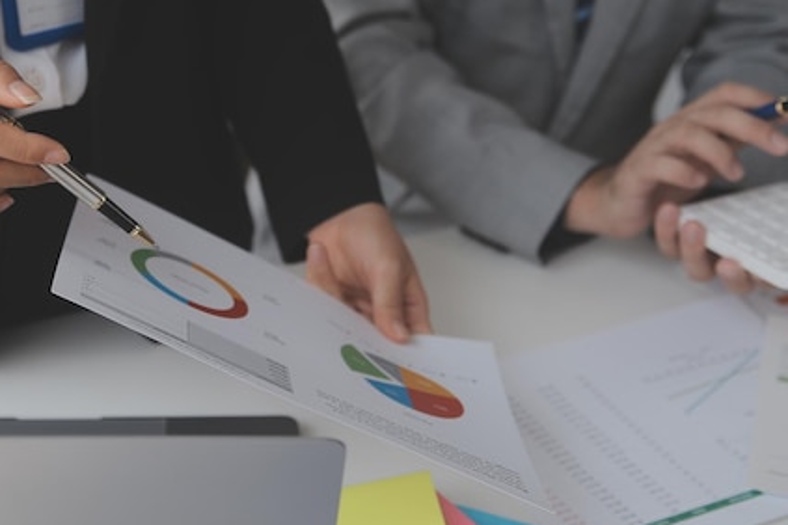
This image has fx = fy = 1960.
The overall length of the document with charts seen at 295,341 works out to 0.27 metres.
